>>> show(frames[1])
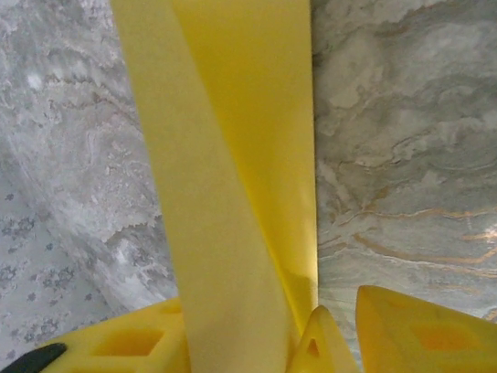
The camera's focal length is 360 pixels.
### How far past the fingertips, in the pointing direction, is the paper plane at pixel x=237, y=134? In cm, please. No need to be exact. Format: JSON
{"result_cm": 5}

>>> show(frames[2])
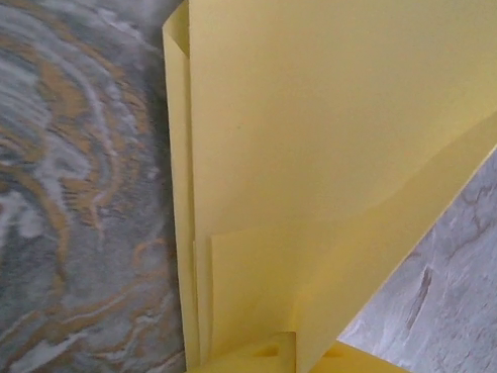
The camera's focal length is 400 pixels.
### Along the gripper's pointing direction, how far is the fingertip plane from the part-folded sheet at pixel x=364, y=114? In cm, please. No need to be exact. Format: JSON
{"result_cm": 2}

